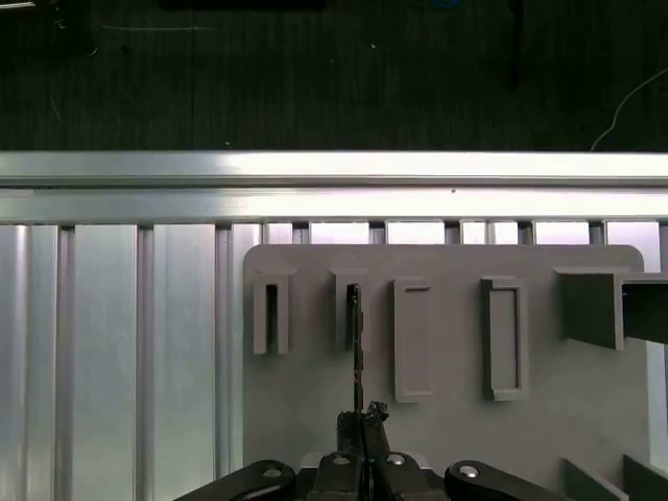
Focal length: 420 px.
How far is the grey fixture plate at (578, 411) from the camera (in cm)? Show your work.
Real span ≈ 20.7 cm
Edge pixels: (244, 367), (645, 367)
Apparent span = 645 - 244 = 401 px
Distance = focal length × real span / apparent span = 420 × 20.7 / 401 = 21.7 cm
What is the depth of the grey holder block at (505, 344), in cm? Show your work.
Real span ≈ 5.9 cm
Edge pixels: (503, 277), (507, 400)
Apparent span = √((507 - 503)² + (400 - 277)²) = 123 px
Distance = focal length × real span / apparent span = 420 × 5.9 / 123 = 20.1 cm
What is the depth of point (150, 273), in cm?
20.9
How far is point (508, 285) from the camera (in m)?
0.20
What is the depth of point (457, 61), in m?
1.08
